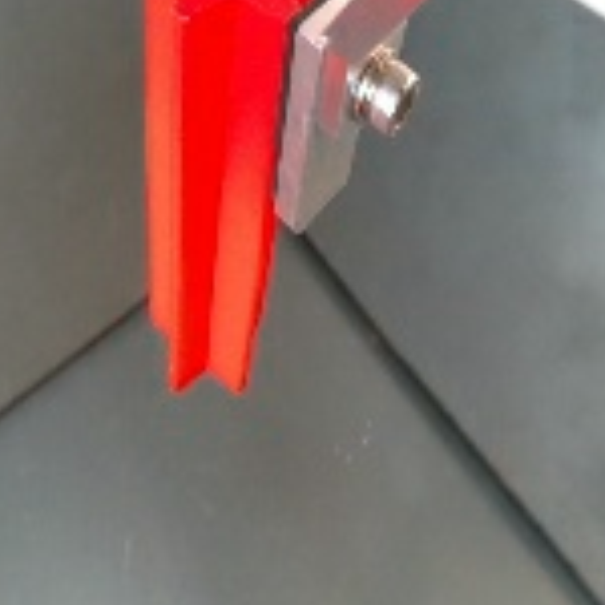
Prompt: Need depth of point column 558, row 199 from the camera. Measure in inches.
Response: about 13.8 in

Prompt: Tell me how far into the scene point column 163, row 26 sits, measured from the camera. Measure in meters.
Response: about 0.130 m

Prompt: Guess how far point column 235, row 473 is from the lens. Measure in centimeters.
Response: about 35.3 cm

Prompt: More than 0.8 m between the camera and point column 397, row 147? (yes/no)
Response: no

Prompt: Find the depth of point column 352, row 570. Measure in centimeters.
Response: about 34.1 cm

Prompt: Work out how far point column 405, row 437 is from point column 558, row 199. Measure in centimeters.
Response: about 12.6 cm

